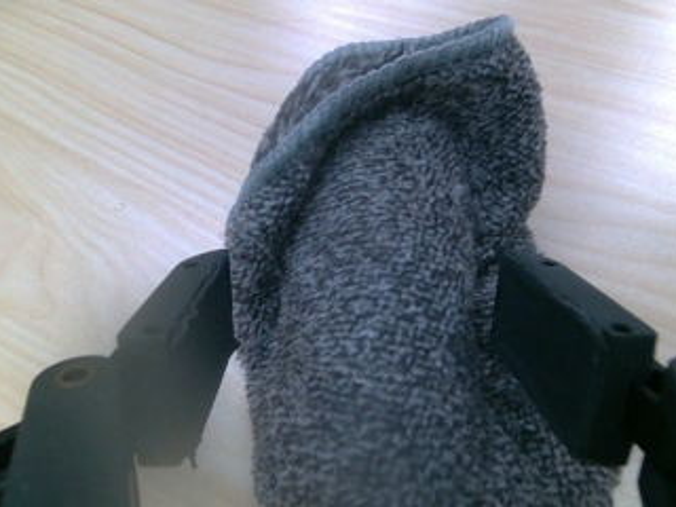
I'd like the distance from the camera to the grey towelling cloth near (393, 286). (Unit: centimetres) It's 8.2 centimetres away.
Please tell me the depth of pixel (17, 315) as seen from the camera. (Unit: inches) Its depth is about 6.1 inches.
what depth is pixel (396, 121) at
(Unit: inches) 3.9 inches.
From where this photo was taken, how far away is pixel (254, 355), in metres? That's 0.107 metres.
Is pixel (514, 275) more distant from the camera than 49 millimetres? Yes.
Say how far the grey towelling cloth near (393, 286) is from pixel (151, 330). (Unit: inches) Straight line: 1.6 inches.
